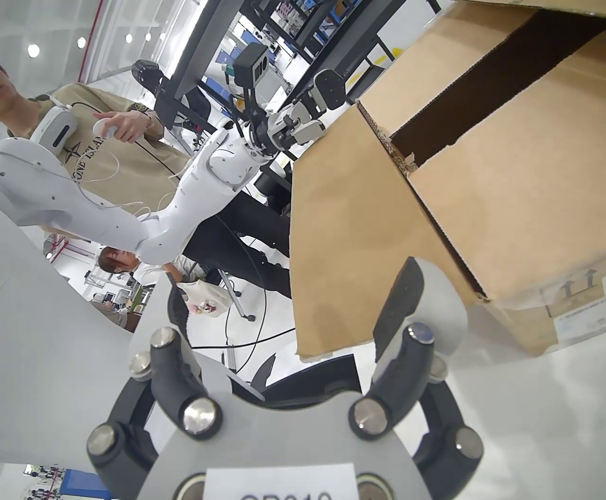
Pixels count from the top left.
sensor-to-surface at (231, 11) distance: 62.0 centimetres.
sensor-to-surface at (489, 290) distance: 11.1 centimetres.
sensor-to-surface at (512, 151) distance: 13.0 centimetres.
sensor-to-surface at (311, 238) distance: 23.0 centimetres.
